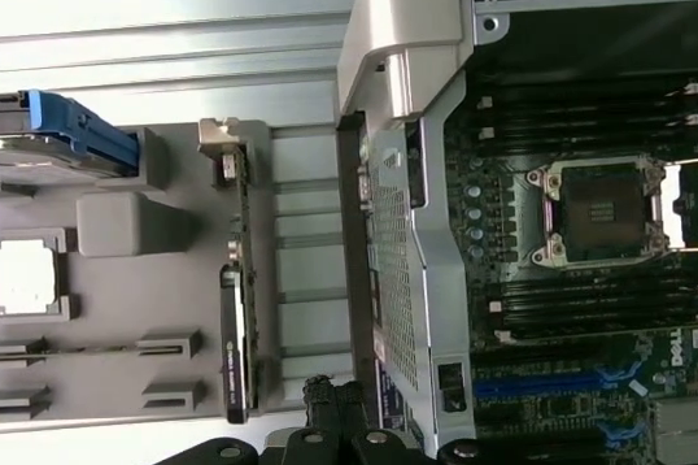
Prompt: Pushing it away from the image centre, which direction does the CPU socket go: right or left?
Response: right

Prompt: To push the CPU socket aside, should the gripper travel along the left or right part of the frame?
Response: right

